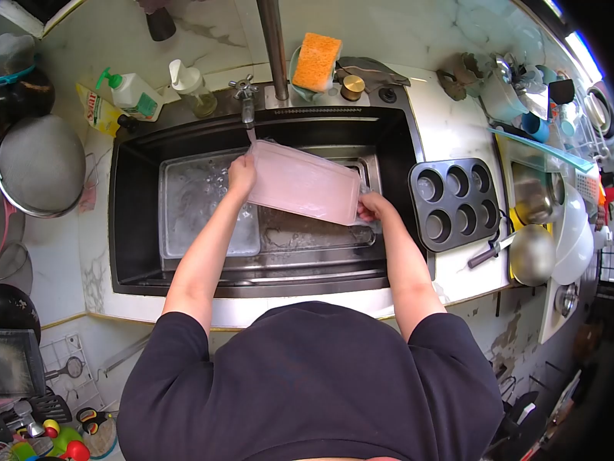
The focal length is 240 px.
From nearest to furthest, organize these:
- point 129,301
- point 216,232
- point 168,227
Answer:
point 216,232
point 129,301
point 168,227

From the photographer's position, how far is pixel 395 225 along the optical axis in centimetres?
47.0

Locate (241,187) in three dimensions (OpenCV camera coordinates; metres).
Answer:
(-0.125, -0.083, 0.436)

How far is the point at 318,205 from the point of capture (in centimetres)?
57.6

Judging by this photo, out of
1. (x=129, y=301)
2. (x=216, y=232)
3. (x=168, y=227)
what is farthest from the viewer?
(x=168, y=227)

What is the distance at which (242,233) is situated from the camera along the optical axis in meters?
0.629

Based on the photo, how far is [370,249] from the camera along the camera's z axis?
2.153 ft

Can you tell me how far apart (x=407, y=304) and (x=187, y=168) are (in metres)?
0.685

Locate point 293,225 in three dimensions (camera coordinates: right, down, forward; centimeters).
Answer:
(-3.7, -1.3, 66.1)

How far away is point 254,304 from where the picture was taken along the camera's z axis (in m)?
0.429

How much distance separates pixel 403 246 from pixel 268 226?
375mm

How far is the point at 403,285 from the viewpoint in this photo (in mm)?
382

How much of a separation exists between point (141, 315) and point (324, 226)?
1.762 feet

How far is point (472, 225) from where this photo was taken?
0.454m

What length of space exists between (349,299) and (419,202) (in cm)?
23.3

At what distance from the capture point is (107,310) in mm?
421

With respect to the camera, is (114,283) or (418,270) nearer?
(418,270)

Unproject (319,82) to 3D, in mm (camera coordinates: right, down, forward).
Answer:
(31, -271, 374)

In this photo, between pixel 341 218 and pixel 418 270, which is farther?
pixel 341 218

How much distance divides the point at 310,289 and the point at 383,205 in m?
0.254

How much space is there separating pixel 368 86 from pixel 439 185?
0.899ft

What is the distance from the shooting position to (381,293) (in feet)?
1.462
